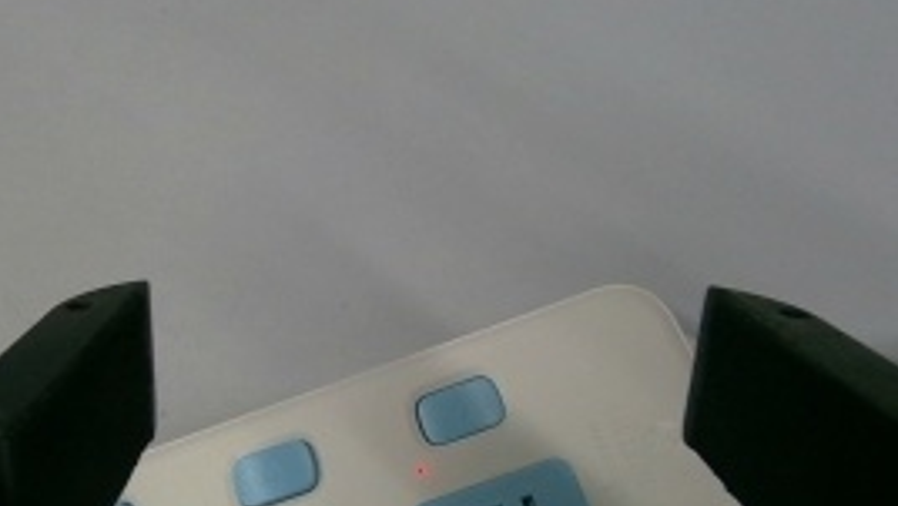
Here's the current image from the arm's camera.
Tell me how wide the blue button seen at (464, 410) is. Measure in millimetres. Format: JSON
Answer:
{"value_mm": 11}
